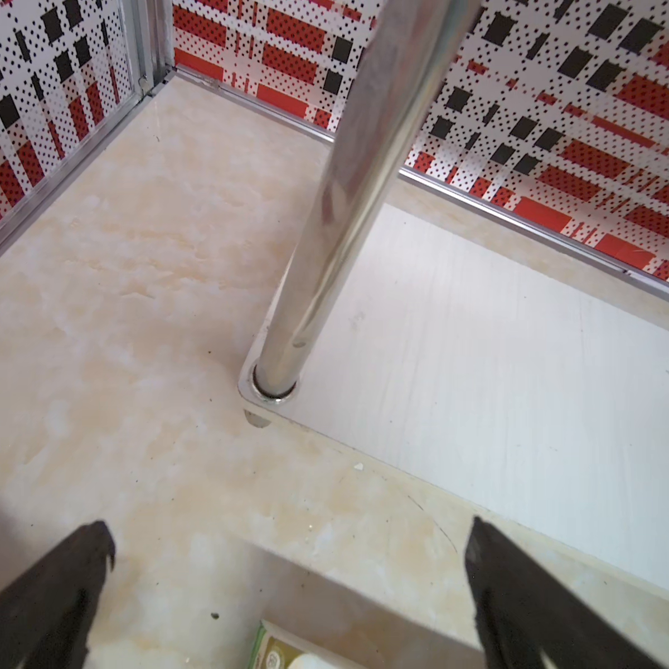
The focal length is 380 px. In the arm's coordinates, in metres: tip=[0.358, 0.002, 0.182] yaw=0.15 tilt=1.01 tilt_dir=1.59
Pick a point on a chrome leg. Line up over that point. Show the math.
Chrome leg: pixel (408, 54)
Going straight down, the gripper lands at: (228, 554)
Offset right in the picture ≈ 0.008 m
Offset up in the picture ≈ 0.073 m
Picture right, in the arm's axes = (cos(yaw), sin(yaw)) = (cos(0.15), sin(0.15)) = (0.989, 0.149)
Picture up, in the arm's axes = (-sin(yaw), cos(yaw)) = (-0.149, 0.989)
Move = offset right * picture right + offset up * picture up = 0.008 * (0.989, 0.149) + 0.073 * (-0.149, 0.989) = (-0.003, 0.073) m
Target = tip + move = (0.358, 0.002) + (-0.003, 0.073) = (0.355, 0.075) m
Length of the move = sqrt((-0.003)^2 + 0.073^2) = 0.073 m
Lined up before the move (within 0.02 m)? 0.073 >= 0.02, so no
